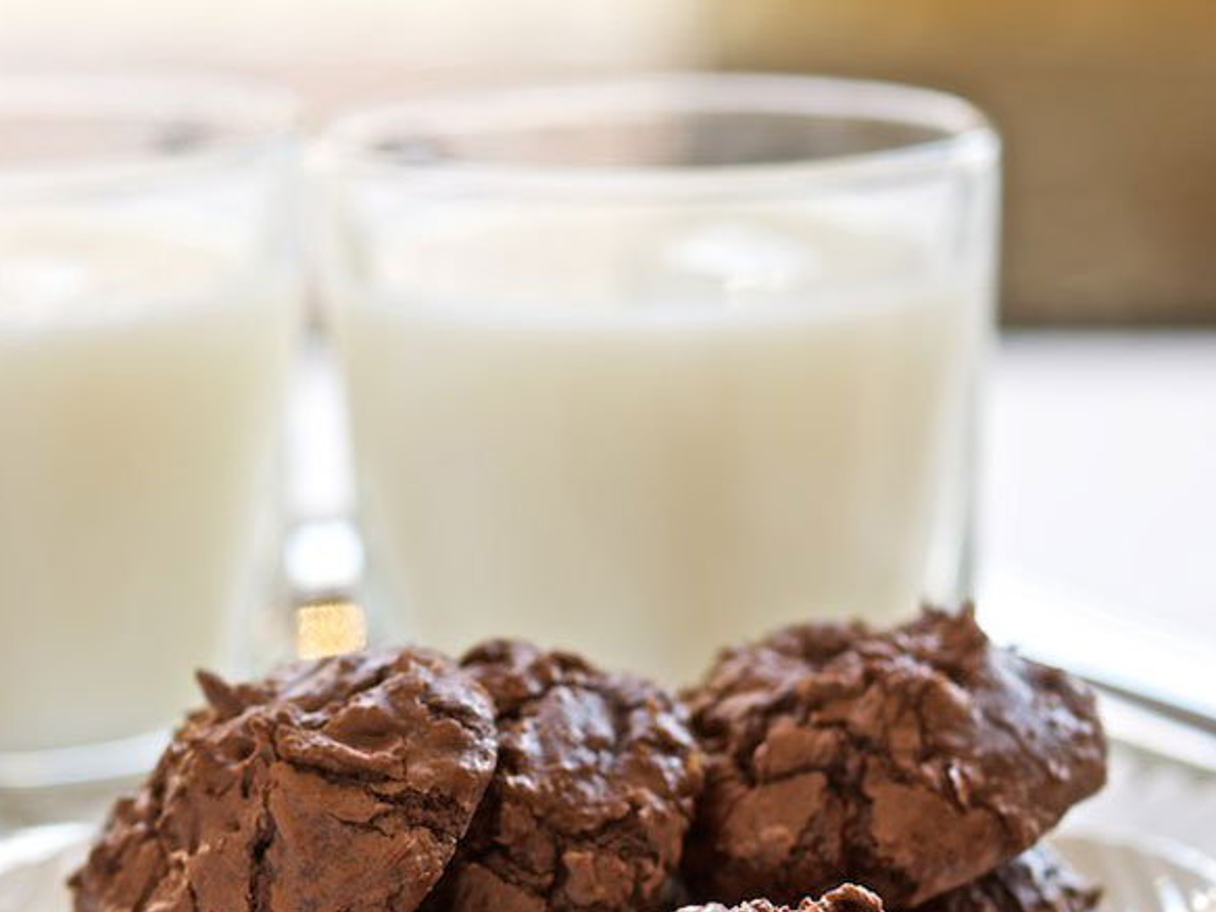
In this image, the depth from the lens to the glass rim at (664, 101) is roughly 63.1 centimeters.
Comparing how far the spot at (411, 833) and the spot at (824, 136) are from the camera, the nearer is the spot at (411, 833).
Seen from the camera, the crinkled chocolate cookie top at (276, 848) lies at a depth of 46.6 centimeters.
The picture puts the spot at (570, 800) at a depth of 47.1 centimeters.
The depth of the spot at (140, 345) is 59.4 centimeters.
